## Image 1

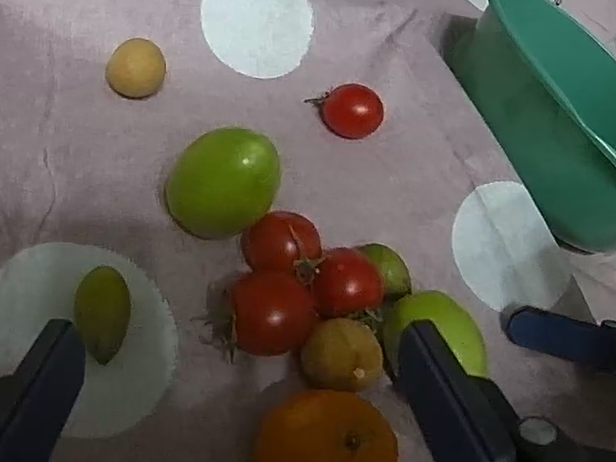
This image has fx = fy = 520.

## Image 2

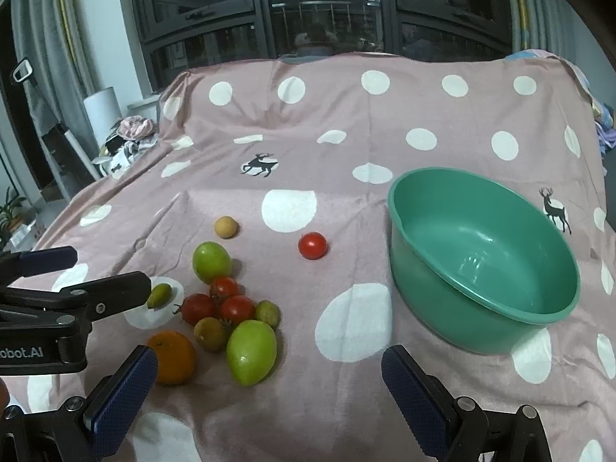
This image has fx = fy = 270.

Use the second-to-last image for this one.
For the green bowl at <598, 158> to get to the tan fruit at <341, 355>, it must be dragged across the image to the left.
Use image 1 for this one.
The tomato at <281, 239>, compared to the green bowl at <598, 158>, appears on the left side in the image.
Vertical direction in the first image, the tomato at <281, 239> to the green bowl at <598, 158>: up.
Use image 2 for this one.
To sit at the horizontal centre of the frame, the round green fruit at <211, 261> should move right.
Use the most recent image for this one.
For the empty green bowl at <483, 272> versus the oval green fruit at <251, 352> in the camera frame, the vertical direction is up.
